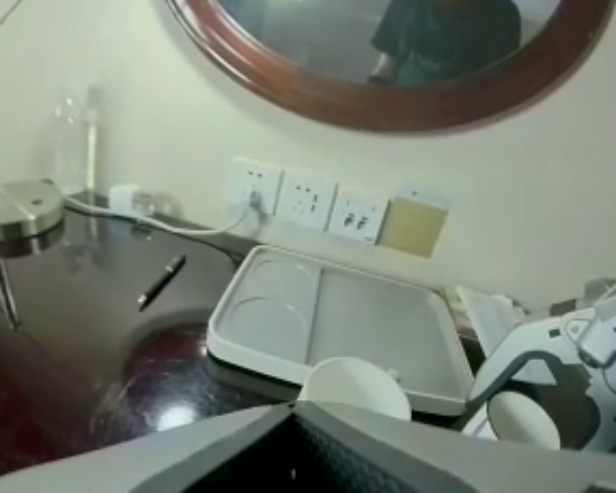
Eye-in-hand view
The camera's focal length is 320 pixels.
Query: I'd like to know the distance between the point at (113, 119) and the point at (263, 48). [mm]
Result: 329 mm.
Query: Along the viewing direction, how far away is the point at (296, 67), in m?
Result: 0.467 m.
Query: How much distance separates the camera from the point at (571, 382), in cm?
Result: 42.1 cm.
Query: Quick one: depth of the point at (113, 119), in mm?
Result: 549 mm.
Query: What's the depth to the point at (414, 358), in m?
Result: 0.400 m.
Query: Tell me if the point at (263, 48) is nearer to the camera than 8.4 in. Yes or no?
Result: No.
